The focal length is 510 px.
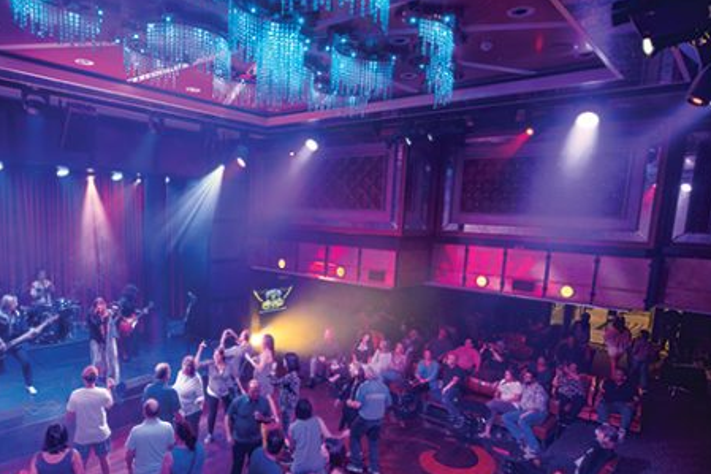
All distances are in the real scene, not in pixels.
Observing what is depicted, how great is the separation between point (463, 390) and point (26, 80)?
28.1ft

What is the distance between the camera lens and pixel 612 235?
815 centimetres

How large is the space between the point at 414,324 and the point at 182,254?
5.75 metres

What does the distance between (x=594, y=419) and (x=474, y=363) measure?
207 cm

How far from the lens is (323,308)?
11.9m

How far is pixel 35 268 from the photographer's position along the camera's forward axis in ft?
35.8

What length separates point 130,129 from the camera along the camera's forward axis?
9.23 metres

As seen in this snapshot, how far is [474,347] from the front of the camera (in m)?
10.3

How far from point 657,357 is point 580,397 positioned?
14.5ft

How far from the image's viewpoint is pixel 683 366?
38.6 feet

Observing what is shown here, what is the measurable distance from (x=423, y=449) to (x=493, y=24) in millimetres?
5975

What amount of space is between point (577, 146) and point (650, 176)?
1.06 meters

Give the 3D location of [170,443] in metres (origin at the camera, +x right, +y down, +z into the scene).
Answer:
(-1.86, 2.06, 4.73)

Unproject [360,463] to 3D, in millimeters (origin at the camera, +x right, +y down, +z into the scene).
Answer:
(37, 3245, 7081)

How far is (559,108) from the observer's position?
828 centimetres

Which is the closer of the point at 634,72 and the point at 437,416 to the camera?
the point at 634,72

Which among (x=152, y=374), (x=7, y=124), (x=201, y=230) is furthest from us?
(x=201, y=230)

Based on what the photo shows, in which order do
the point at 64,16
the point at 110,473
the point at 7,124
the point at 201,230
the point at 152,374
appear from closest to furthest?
the point at 64,16
the point at 110,473
the point at 7,124
the point at 152,374
the point at 201,230

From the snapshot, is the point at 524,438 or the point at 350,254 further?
the point at 350,254

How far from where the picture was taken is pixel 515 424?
7938mm

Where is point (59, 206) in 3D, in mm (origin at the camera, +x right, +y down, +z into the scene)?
(-6972, -692, 11305)

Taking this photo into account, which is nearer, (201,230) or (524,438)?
(524,438)

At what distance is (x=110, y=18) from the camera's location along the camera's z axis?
15.7 ft
